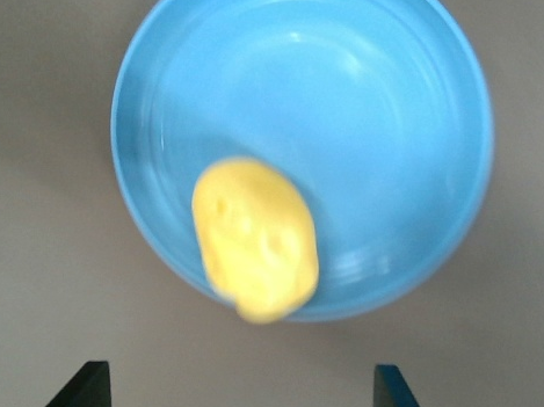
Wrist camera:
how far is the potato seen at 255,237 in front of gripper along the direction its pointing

6.9 cm

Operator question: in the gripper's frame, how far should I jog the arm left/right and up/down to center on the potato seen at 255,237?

right by 0.1 cm, up by 3.9 cm

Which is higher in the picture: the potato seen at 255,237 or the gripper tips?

the potato seen at 255,237

